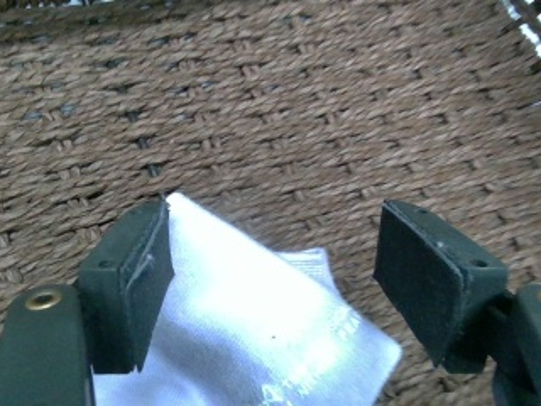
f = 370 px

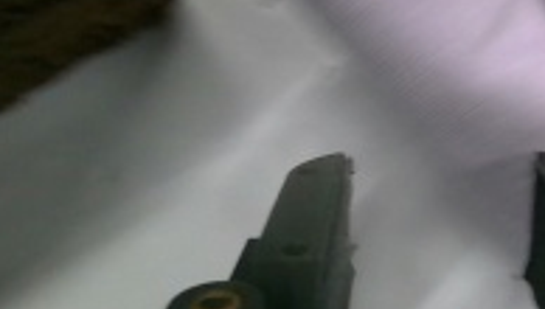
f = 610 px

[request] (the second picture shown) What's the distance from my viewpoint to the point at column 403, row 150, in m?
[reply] Somewhere near 0.131 m.
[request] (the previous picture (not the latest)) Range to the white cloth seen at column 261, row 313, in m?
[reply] 0.102 m from the camera.
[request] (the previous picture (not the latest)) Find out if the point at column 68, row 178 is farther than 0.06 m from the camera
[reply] Yes
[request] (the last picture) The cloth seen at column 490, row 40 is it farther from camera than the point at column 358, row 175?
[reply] No
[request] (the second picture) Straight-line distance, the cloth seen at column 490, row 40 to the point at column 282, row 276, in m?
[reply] Around 0.056 m, point to point.
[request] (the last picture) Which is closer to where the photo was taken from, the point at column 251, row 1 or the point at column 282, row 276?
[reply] The nearer one is the point at column 282, row 276.
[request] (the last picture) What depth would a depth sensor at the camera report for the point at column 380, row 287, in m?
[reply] 0.119 m.
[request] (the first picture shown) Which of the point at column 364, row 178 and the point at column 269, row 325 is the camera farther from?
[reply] My answer is the point at column 364, row 178.
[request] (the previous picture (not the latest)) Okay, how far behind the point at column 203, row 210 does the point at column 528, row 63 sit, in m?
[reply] About 0.081 m further away.
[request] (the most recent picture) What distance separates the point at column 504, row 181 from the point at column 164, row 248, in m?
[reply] Just about 0.064 m.
